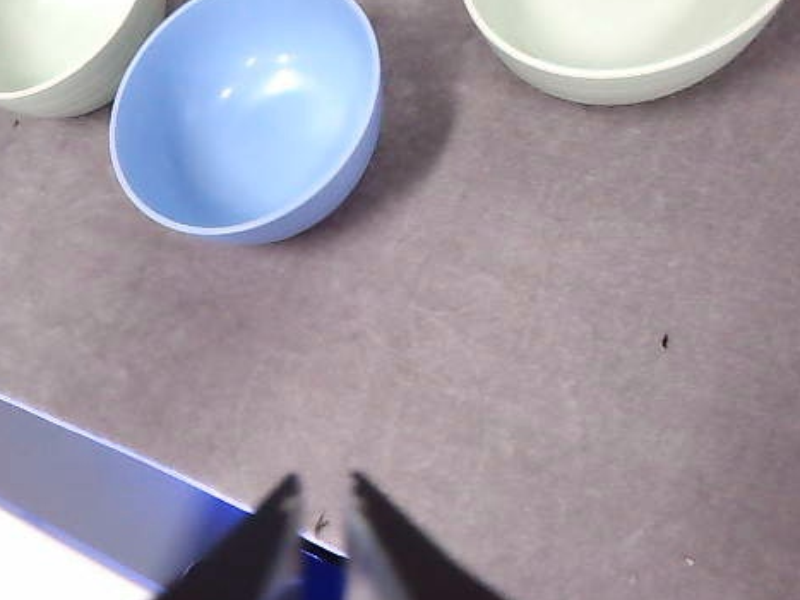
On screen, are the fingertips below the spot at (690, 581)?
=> No.
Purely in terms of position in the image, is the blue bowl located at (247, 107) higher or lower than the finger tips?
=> The blue bowl located at (247, 107) is higher in the image.
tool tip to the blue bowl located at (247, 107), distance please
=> 12.6 in in a straight line.
